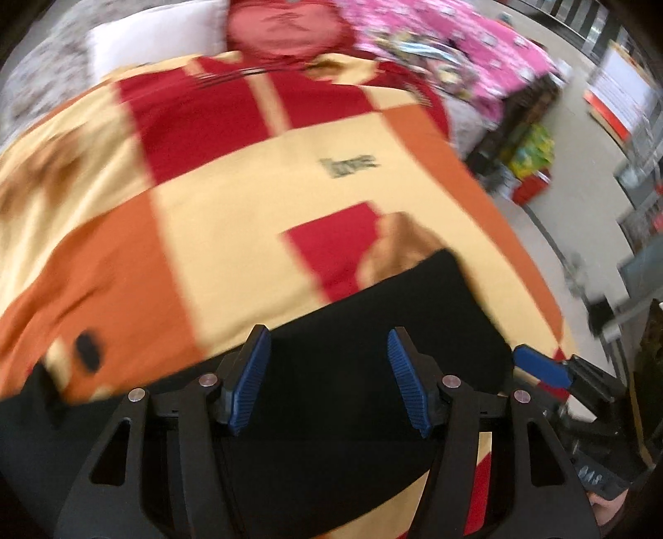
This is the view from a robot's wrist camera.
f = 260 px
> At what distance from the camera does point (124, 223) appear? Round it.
Around 0.16 meters.
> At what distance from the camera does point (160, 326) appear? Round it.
Around 0.14 meters.
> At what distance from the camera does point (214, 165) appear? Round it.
Around 0.20 meters.
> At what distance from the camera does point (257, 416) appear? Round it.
Around 0.12 meters.
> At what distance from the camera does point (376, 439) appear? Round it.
Around 0.12 meters.
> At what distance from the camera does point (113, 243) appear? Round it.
Around 0.15 meters.
